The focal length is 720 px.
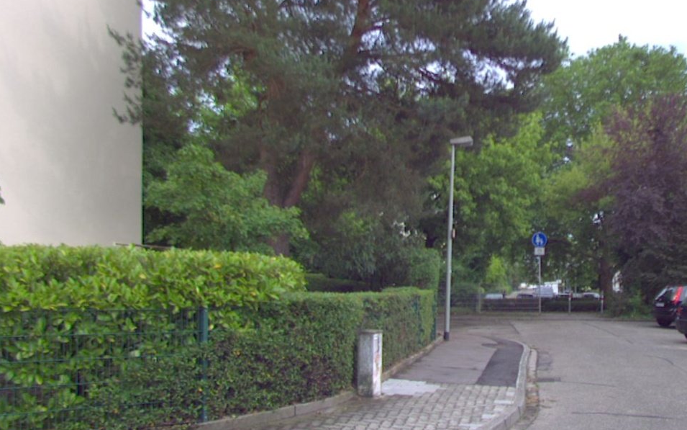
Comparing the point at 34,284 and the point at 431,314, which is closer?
the point at 34,284

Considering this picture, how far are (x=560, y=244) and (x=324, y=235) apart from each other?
3251 centimetres

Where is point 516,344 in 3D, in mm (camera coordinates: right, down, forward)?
(4167, 3020, 16776)

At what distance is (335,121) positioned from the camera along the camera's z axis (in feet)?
48.1

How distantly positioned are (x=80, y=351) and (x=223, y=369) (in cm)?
129

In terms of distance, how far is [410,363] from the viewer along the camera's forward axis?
11.7 meters

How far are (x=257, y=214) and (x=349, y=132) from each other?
11.8ft

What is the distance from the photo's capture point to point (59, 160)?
659 inches

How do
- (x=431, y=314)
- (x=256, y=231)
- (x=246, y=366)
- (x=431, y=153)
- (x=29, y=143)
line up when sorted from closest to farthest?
1. (x=246, y=366)
2. (x=256, y=231)
3. (x=431, y=314)
4. (x=29, y=143)
5. (x=431, y=153)

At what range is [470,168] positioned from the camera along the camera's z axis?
88.6 feet

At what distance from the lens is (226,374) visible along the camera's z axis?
6.77 m

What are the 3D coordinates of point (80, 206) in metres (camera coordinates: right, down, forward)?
(-5.90, -0.15, 17.52)

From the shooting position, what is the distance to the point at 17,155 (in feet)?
50.6

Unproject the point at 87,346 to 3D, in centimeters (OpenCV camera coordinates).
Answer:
(-244, 124, 730)

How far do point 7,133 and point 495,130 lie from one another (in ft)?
35.6

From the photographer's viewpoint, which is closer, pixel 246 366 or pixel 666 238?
pixel 246 366

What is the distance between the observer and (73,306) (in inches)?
250

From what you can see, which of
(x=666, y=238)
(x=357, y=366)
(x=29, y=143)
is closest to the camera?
(x=357, y=366)

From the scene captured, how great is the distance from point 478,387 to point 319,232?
426 inches

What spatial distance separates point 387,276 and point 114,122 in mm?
7744

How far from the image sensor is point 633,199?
26.1 meters

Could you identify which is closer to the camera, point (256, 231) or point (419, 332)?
point (256, 231)

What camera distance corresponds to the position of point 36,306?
20.3 ft
